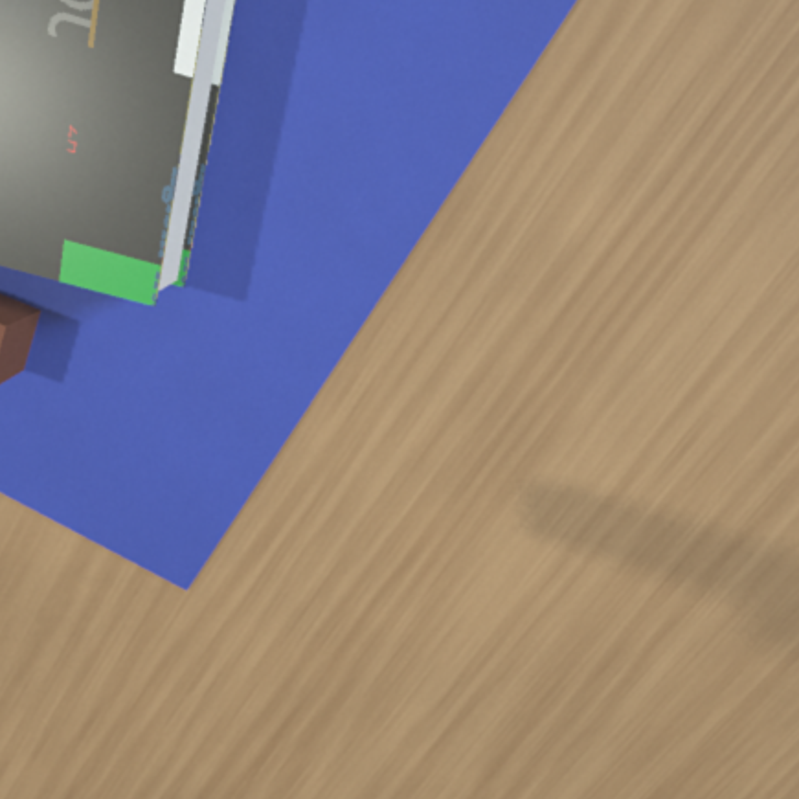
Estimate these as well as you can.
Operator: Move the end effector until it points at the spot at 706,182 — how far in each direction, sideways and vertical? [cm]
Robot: right: 7.6 cm, up: 6.0 cm
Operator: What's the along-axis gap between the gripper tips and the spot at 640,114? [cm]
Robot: ~12.7 cm
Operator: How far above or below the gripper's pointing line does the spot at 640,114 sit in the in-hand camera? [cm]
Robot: up: 7.6 cm
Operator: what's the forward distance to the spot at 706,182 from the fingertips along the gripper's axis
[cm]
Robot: ~12.7 cm
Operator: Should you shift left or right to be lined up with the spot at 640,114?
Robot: right
